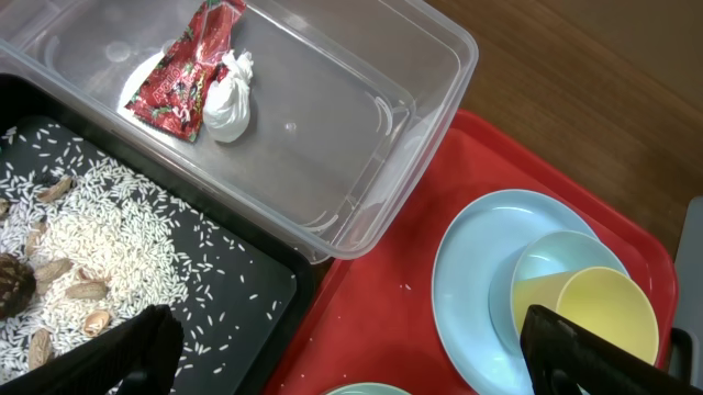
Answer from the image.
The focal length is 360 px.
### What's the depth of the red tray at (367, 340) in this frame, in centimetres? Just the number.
28.2

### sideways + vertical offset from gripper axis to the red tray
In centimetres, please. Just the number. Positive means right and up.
[1.2, -15.4]

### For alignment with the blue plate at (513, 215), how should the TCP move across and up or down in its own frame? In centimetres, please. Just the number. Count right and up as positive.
[15.1, -8.9]

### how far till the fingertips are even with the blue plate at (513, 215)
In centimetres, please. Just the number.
22.1

